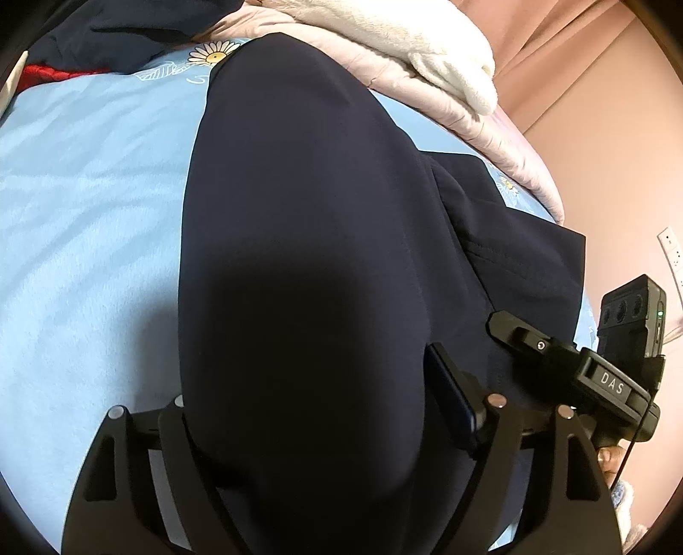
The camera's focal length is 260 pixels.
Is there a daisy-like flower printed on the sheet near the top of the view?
Yes, a daisy-like flower with a yellow centre is printed there.
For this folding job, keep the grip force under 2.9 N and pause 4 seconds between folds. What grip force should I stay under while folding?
2.9 N
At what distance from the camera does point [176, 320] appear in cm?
11.3
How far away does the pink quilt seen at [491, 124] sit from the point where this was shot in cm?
46.7
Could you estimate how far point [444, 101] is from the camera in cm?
37.2
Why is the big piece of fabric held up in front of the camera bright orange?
It's dark navy, not orange.
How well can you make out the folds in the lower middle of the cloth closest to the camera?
Not very well, because that part is in deep shadow and looks almost black.
